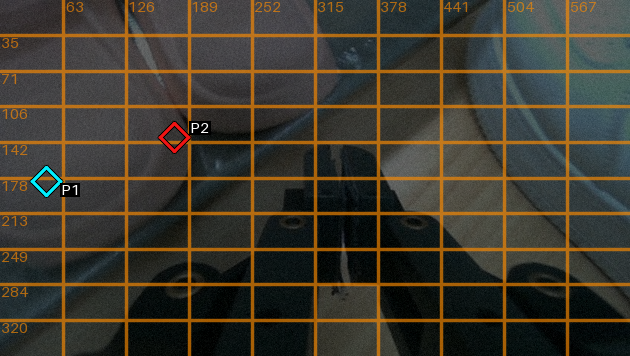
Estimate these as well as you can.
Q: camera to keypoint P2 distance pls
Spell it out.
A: six inches
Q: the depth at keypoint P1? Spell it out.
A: five inches
